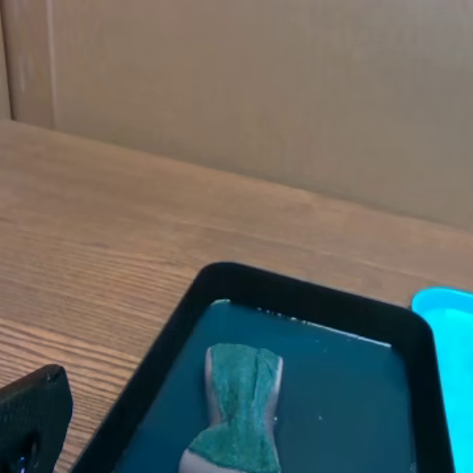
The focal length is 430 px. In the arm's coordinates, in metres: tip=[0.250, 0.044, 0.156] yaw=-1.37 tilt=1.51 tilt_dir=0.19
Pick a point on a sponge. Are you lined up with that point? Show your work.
Sponge: at (231, 448)
Going straight down, the gripper lands: below the picture
Error right in the picture ≈ 0.002 m
Error up in the picture ≈ 0.076 m
Picture right, in the arm's axes = (cos(yaw), sin(yaw)) = (cos(-1.37), sin(-1.37)) = (0.199, -0.980)
Picture up, in the arm's axes = (-sin(yaw), cos(yaw)) = (0.980, 0.199)
Move = error right · picture right + error up · picture up = 0.002 · (0.199, -0.980) + 0.076 · (0.980, 0.199) = (0.075, 0.013) m
Target = tip + move = (0.250, 0.044) + (0.075, 0.013) = (0.325, 0.057) m
Distance to move = √(0.075² + 0.013²) = 0.076 m
Lined up (within 0.02 m)? 0.076 ≥ 0.02, so no
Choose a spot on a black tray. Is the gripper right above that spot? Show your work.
Black tray: at (360, 406)
Going straight down, the gripper lands: below the picture
Error right in the picture ≈ 0.089 m
Error up in the picture ≈ 0.134 m
Picture right, in the arm's axes = (cos(yaw), sin(yaw)) = (cos(-1.37), sin(-1.37)) = (0.199, -0.980)
Picture up, in the arm's axes = (-sin(yaw), cos(yaw)) = (0.980, 0.199)
Move = error right · picture right + error up · picture up = 0.089 · (0.199, -0.980) + 0.134 · (0.980, 0.199) = (0.149, -0.061) m
Target = tip + move = (0.250, 0.044) + (0.149, -0.061) = (0.399, -0.017) m
Distance to move = √(0.149² + (-0.061)²) = 0.161 m
Lined up (within 0.02 m)? 0.161 ≥ 0.02, so no
